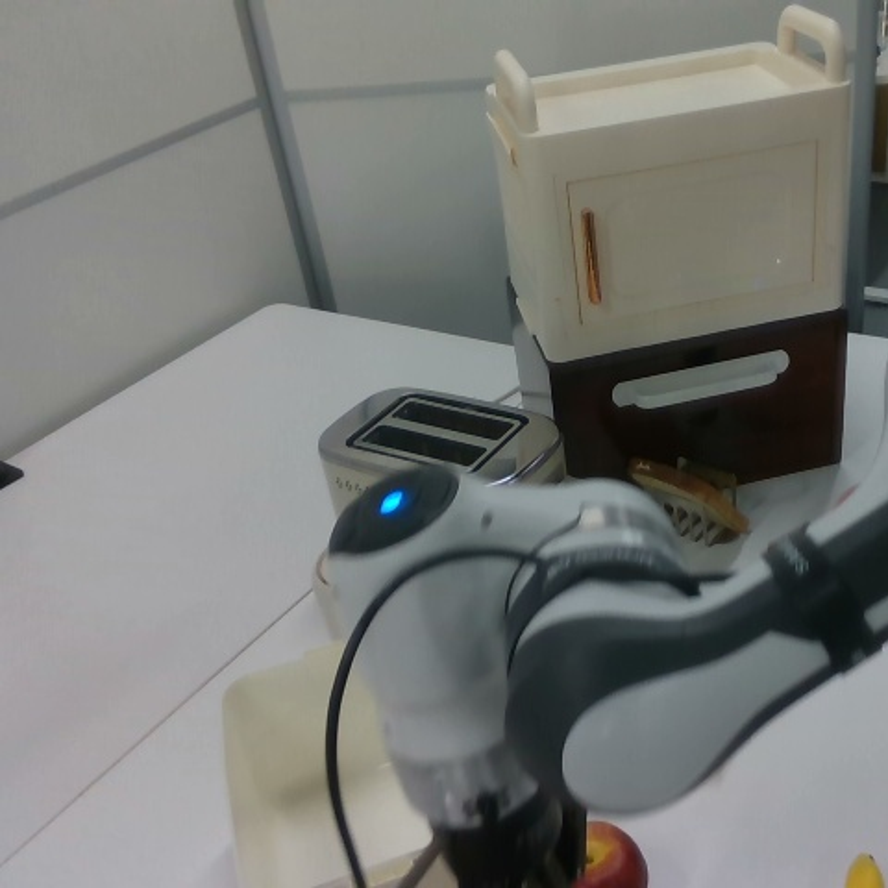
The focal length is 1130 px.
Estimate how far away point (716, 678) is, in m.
0.468
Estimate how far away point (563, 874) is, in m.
0.692
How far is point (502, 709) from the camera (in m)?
0.573
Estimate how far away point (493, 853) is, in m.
0.615
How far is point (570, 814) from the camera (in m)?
0.707
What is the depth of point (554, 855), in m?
0.675
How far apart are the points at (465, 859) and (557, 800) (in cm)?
6.1
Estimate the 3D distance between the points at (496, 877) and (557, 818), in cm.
4.6
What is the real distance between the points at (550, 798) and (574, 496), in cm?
18.5
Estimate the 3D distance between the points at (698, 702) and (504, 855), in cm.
21.2
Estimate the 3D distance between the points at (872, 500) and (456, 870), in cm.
33.1
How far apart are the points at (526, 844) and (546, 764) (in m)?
0.167
